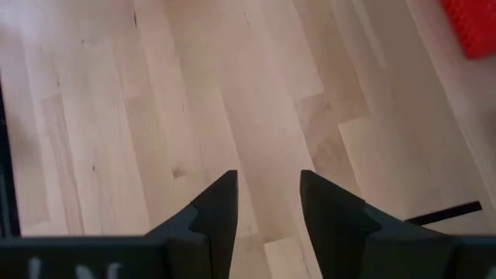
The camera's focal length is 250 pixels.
To get my fingers lined up with the red basket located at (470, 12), which way and how far do I move sideways? Report lengths in inches. Best guess: 5.7 inches to the right.
What's the image-vertical offset of the red basket from the gripper's line in the wrist camera? Report lengths in inches. Jog 3.1 inches up.
Would the hand remain short of the red basket following a 5 inches forward move along its axis? No
